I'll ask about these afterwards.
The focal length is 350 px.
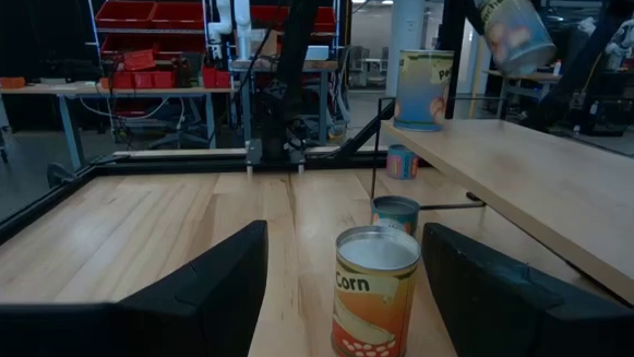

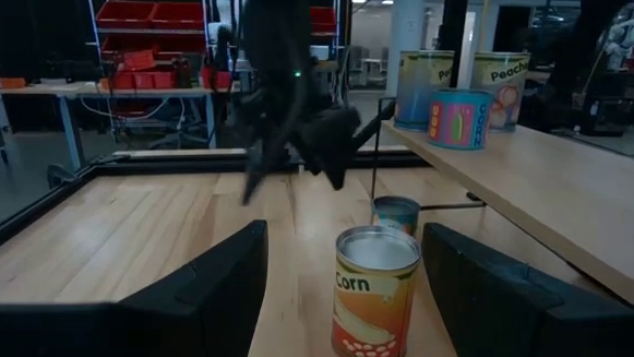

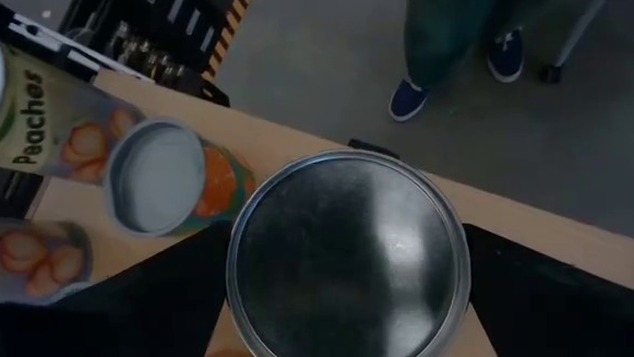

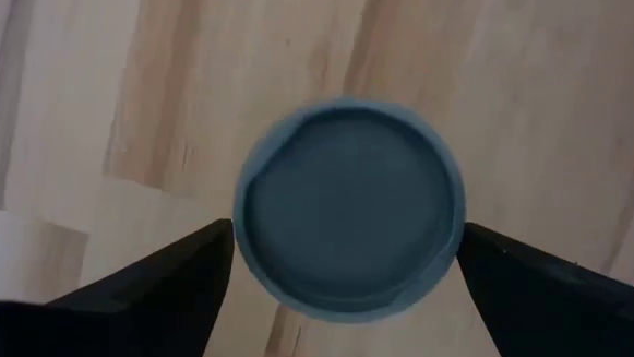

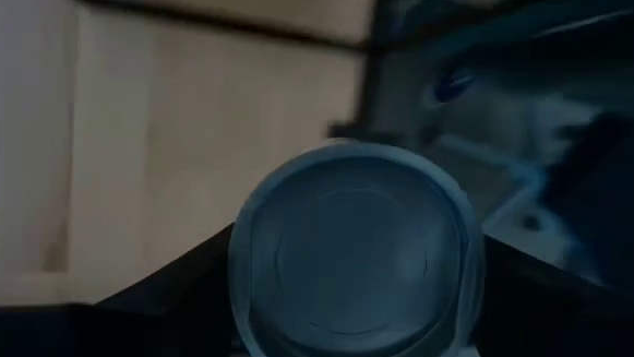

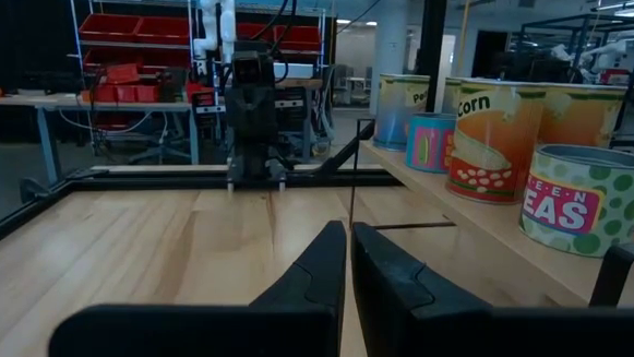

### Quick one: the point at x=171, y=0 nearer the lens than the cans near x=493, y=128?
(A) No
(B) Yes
A

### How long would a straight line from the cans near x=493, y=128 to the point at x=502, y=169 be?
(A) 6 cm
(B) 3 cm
B

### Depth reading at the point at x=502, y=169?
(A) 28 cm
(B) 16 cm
A

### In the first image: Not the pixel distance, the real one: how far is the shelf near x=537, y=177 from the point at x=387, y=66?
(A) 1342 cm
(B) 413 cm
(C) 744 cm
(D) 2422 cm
B

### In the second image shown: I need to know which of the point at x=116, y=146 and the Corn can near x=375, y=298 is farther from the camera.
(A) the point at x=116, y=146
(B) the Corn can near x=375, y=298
A

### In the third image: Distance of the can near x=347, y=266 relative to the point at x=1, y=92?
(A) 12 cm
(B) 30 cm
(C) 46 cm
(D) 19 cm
D

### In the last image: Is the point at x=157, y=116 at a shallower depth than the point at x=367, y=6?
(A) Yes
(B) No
A

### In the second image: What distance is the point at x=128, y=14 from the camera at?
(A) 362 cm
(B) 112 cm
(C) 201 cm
A

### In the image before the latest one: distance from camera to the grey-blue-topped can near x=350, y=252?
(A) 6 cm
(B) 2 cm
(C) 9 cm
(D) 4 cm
C

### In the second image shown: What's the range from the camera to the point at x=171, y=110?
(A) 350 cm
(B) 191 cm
A

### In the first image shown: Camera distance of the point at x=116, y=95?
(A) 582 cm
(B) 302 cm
B

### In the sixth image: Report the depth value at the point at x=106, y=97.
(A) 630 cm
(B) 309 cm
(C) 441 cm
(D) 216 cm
B

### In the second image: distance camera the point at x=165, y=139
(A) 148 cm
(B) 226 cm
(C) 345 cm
C

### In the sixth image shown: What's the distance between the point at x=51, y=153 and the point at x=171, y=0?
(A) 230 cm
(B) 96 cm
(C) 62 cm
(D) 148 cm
A

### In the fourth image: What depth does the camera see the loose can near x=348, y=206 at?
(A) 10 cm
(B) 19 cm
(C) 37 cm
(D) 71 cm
A

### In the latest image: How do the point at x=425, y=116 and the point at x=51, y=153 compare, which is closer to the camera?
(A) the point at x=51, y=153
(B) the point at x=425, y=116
B

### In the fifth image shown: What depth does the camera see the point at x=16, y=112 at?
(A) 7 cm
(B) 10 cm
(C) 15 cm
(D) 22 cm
D

